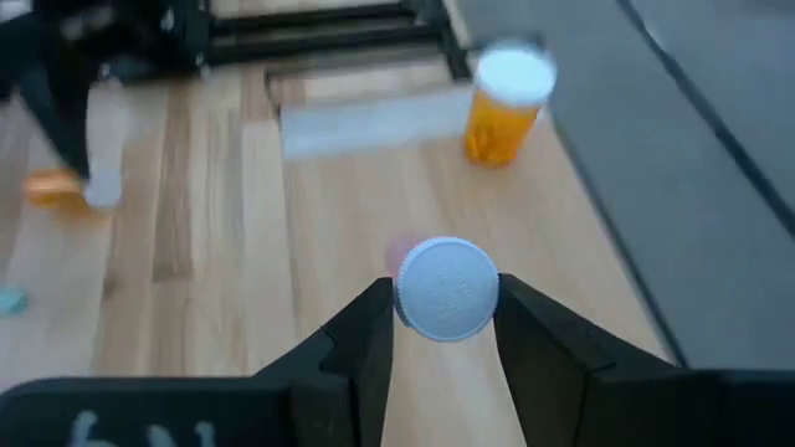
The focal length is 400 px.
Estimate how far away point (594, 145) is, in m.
1.552
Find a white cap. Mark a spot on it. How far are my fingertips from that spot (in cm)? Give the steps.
Where the fingertips would meet: at (442, 293), depth ≈ 10.9 cm
White cap: at (449, 278), depth ≈ 9.6 cm
Forward = object depth − fingertip depth = 9.6 − 10.9 = -1.3 cm
Right of the fingertips ≈ 0.0 cm
Down from the fingertips ≈ -0.6 cm
Total distance = √(forward² + right² + down²) = √((-1.3)² + 0.0² + (-0.6)²) = 1.4 cm
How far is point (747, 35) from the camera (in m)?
1.907
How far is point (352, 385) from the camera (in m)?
0.063
